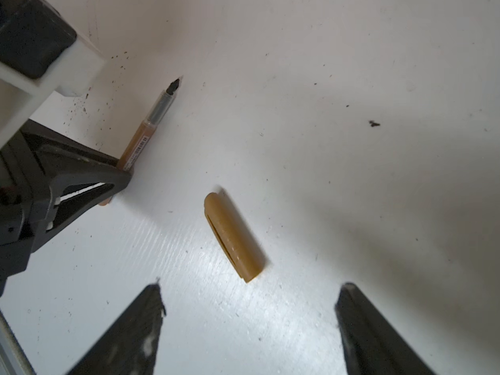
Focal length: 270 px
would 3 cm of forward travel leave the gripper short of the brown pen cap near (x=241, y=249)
Yes.
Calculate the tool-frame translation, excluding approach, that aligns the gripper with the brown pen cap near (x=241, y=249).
Left: 0.4 cm / down: 4.1 cm.
